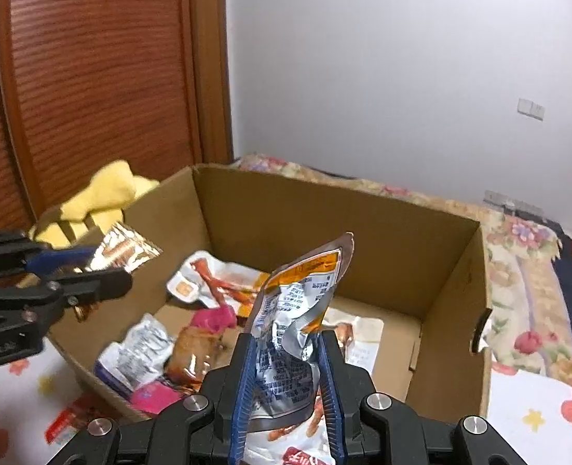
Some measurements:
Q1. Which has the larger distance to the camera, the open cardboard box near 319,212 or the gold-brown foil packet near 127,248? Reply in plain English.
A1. Looks like the open cardboard box.

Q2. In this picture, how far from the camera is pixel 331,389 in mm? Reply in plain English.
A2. It's roughly 83 millimeters from the lens.

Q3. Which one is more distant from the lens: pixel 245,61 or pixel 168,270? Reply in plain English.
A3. It's pixel 245,61.

